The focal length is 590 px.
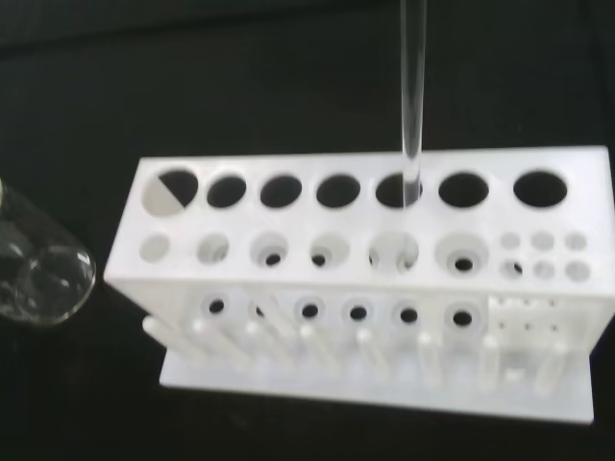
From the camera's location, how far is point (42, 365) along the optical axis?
0.368 m

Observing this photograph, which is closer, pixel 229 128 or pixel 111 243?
pixel 111 243

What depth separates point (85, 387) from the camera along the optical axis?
0.354m

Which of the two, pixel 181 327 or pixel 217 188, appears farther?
pixel 181 327

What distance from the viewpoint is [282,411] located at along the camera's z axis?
320 mm

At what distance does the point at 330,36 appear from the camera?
1.477 feet

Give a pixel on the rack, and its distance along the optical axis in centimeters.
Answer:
(364,287), 25.0 centimeters

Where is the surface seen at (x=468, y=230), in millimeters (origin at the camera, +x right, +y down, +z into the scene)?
(67, 0, 250)

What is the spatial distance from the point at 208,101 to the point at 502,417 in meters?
0.300

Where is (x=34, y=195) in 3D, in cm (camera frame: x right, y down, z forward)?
(-20.5, -2.7, 43.9)

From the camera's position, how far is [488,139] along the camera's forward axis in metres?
0.374

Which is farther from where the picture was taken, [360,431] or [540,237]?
[360,431]

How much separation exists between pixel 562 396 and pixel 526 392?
17mm

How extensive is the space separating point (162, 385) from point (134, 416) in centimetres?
2.3

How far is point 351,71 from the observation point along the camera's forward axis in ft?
1.403

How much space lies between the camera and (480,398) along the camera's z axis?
29.6 cm

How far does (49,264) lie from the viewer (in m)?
0.355

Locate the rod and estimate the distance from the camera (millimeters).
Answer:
(412, 97), 220 millimeters

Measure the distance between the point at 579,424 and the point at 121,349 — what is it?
0.844ft
